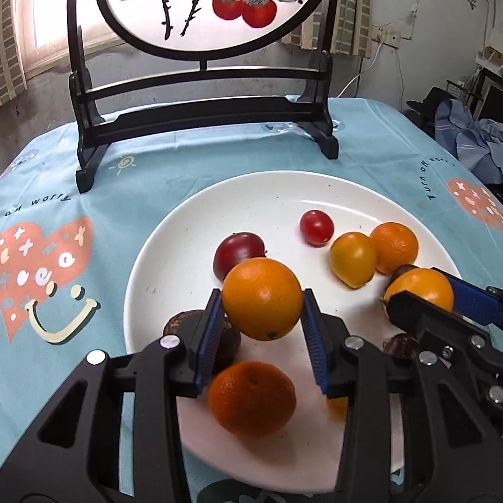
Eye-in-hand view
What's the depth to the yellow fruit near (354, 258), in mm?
Close to 171 millimetres.
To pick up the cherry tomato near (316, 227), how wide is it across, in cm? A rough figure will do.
It measures about 3 centimetres.
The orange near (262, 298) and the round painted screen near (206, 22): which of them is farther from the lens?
That would be the round painted screen.
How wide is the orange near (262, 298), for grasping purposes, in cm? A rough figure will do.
It's about 3 centimetres across.
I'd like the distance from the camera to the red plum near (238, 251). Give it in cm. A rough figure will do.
Depth: 16 centimetres.
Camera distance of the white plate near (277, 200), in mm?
237 millimetres.
